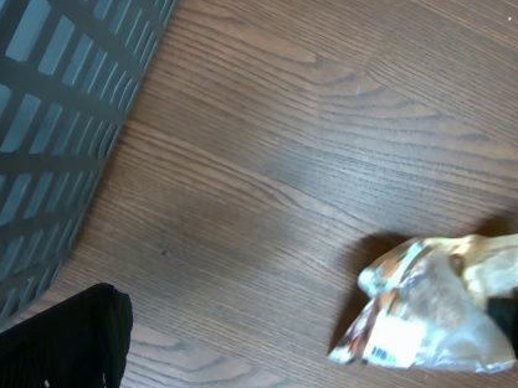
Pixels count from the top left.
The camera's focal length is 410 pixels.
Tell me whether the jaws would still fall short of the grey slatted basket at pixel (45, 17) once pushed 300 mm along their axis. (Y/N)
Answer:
N
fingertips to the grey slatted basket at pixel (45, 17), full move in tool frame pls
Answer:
Move 4.3 in left, 2.2 in up and 4.0 in forward.
